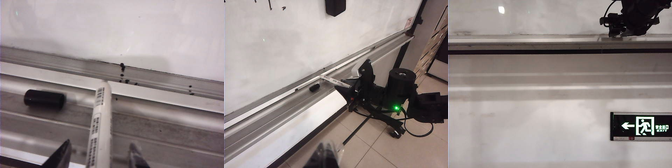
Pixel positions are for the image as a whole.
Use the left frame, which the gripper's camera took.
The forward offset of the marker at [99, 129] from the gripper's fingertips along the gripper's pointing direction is 1 centimetre.
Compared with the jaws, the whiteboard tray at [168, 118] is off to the right.
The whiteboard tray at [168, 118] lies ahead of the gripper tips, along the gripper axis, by 5 centimetres.
